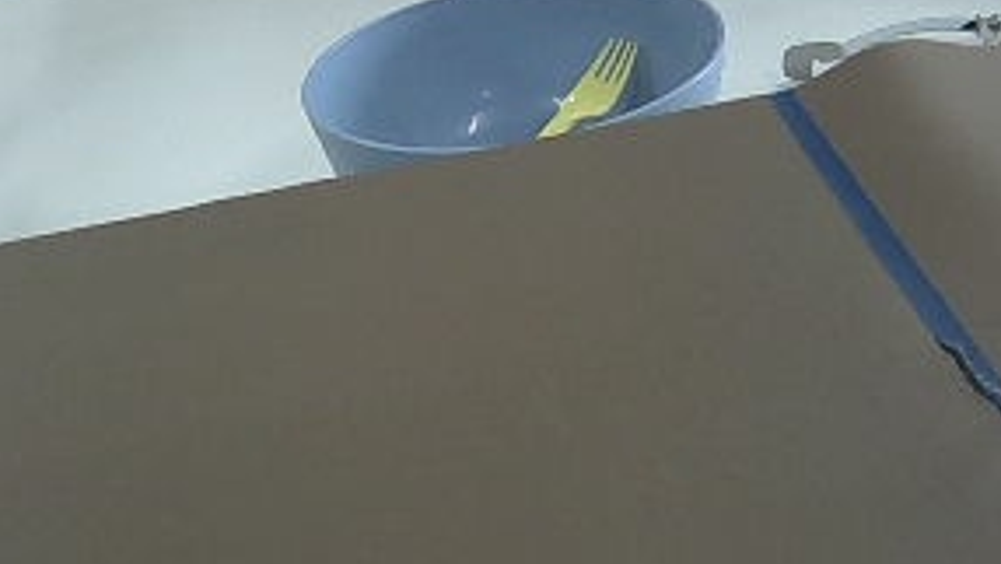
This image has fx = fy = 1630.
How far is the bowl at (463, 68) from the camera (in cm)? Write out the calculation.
Real size ≈ 19.5 cm
Edges: (302, 103), (718, 22)
Apparent size = √((718 - 302)² + (103 - 22)²) = 424 px
Depth = focal length × real size / apparent size = 1630 × 19.5 / 424 = 75.0 cm
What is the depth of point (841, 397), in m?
0.474
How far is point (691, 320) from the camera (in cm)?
52.3
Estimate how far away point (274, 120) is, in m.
0.956
